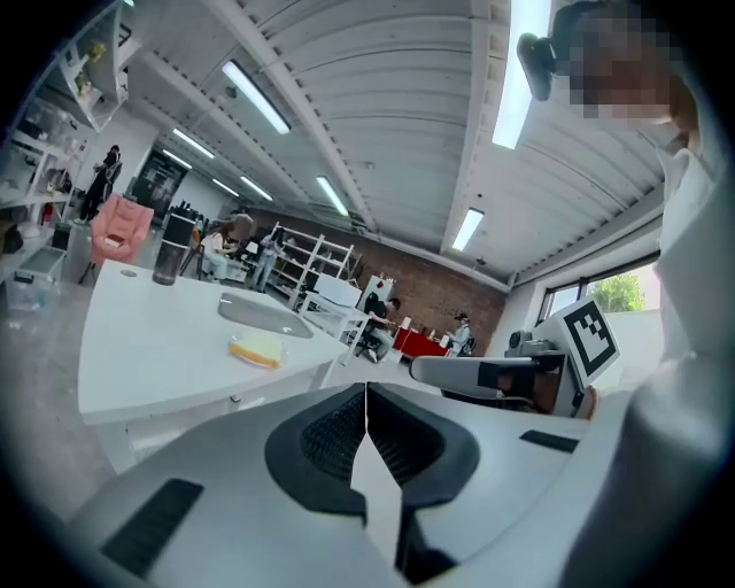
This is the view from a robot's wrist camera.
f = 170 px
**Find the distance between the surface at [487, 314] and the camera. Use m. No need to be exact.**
3.54

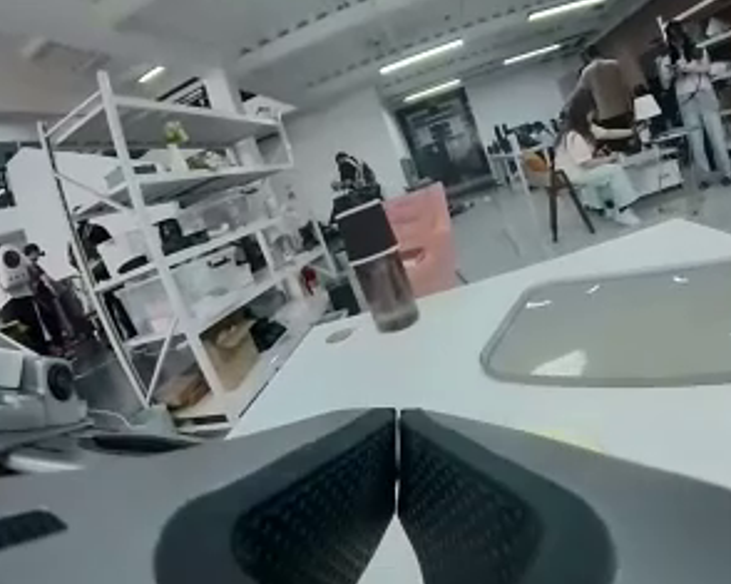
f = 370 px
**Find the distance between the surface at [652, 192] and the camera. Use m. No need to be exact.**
2.94

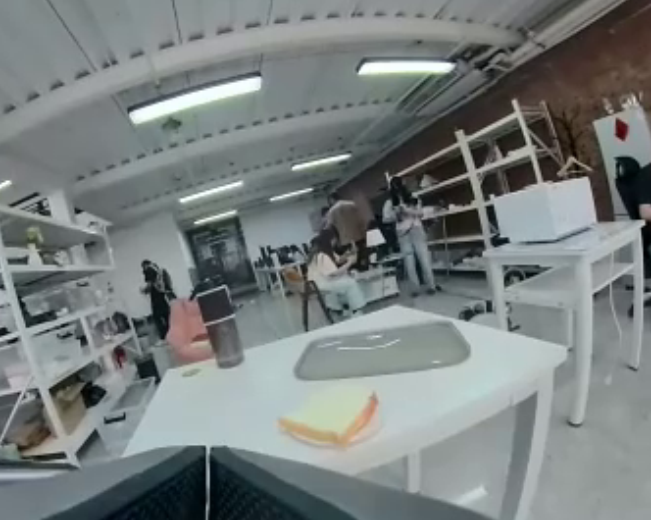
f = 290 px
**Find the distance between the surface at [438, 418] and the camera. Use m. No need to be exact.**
0.40

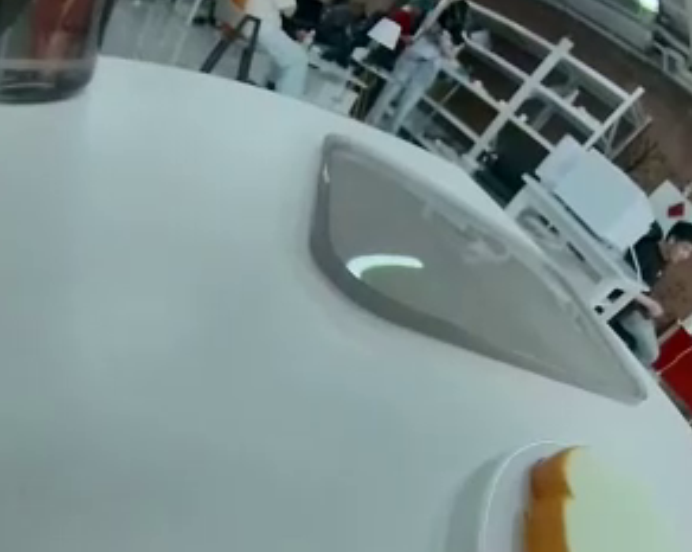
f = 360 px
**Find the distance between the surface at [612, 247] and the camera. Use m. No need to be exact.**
1.39

